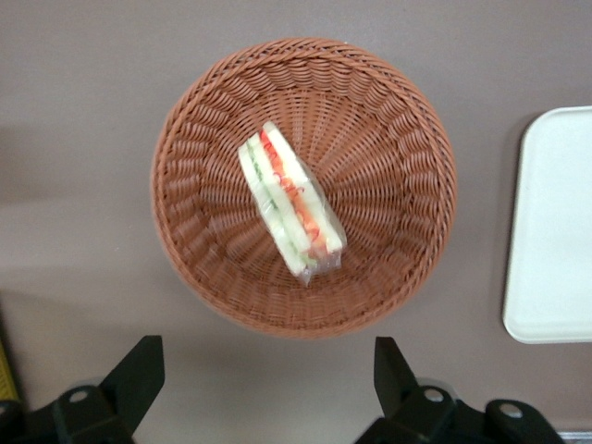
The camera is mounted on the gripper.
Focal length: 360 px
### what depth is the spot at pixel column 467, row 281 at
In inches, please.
16.5 in

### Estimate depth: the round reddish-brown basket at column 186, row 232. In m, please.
0.377 m

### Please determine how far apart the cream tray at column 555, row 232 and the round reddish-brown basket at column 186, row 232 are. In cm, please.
40.3 cm

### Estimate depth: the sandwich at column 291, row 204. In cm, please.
29.3 cm

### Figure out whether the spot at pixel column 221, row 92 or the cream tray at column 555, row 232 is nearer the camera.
The spot at pixel column 221, row 92

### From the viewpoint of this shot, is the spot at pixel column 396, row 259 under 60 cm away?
Yes

